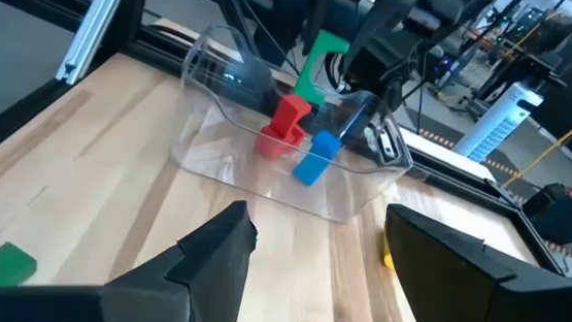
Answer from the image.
the point at (528,134)/the point at (206,104) farther from lens: The point at (528,134)
proximity winner the point at (566,11) vs the point at (184,72): The point at (184,72)
the point at (15,45) vs the point at (564,119) closest: The point at (15,45)
estimated depth of the point at (519,194): 2.8 metres
the point at (528,134) → the point at (206,104) length: 5.3 metres
Euclidean the point at (564,119)–the point at (184,72): 5.2 metres
